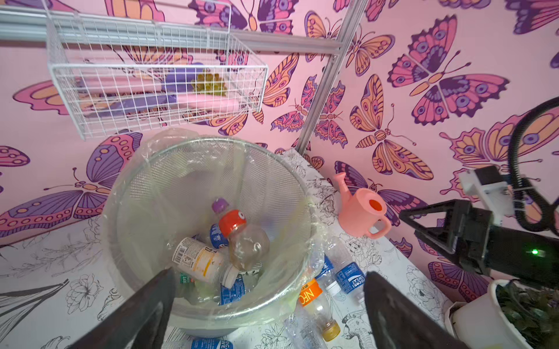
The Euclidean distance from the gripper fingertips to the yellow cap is 16.5 inches.
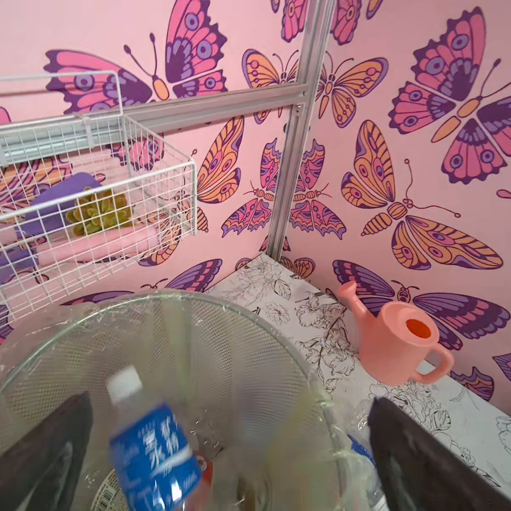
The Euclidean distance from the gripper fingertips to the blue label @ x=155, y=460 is 7.7 inches.
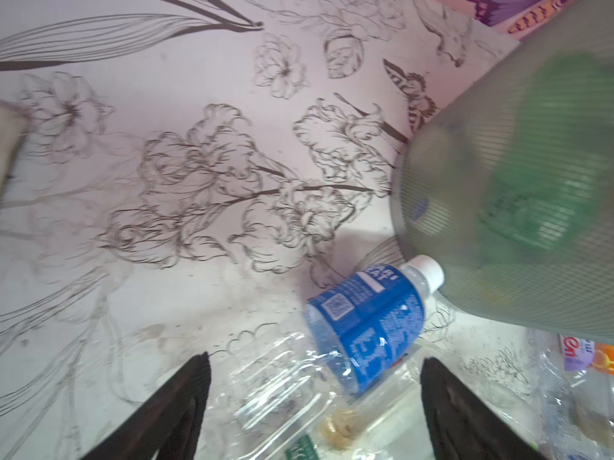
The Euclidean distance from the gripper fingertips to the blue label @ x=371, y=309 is 3.4 inches.
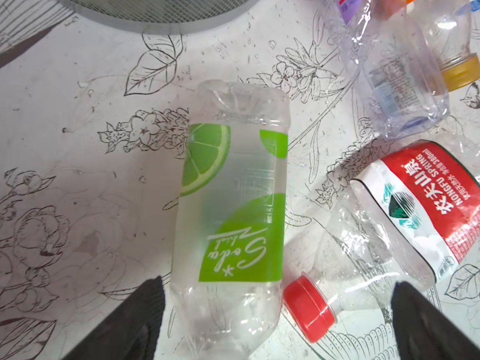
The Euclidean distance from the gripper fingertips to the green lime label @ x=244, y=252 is 1.7 inches.
